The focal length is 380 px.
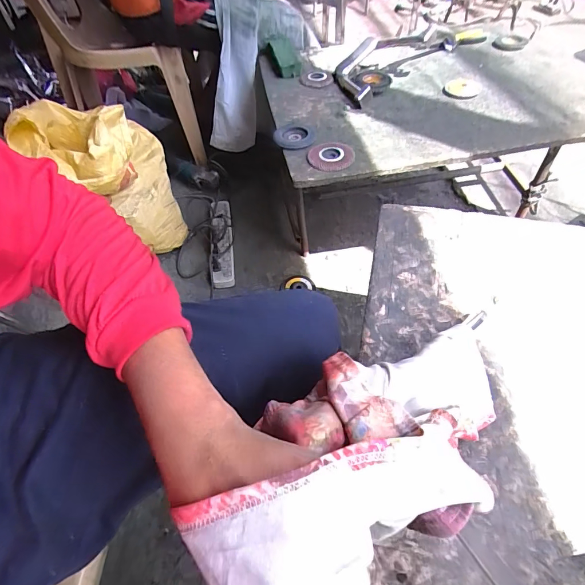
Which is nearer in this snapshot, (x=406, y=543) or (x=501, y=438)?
(x=406, y=543)

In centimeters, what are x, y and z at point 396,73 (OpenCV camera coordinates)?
(27.8, -58.7, 101.1)

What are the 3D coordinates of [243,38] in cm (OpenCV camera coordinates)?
(-14.6, -75.9, 112.8)

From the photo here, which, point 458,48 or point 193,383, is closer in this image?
point 193,383

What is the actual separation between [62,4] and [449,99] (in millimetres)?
1765

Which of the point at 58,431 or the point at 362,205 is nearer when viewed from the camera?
the point at 58,431

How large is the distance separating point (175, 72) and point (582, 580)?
1402mm

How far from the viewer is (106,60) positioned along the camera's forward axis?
42.34 inches

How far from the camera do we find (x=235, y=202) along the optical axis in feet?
4.317

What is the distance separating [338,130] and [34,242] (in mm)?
714

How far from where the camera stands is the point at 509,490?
394 millimetres

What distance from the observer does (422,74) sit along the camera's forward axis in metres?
0.994

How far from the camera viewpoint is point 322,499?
0.680ft

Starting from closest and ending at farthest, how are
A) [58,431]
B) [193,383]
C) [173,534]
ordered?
[193,383] → [58,431] → [173,534]

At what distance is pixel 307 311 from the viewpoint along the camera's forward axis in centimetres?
39.8

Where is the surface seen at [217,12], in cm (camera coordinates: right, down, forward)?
(-20.6, -76.8, 103.5)

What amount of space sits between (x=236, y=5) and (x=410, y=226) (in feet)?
2.896

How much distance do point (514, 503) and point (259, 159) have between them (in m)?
1.290

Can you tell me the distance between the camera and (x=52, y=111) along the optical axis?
102.8 cm

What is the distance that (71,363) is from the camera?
34.0cm

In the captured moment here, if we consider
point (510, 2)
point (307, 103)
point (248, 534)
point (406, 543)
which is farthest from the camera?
point (510, 2)

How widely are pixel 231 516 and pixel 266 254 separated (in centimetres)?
96.9

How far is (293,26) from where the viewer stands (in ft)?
3.686
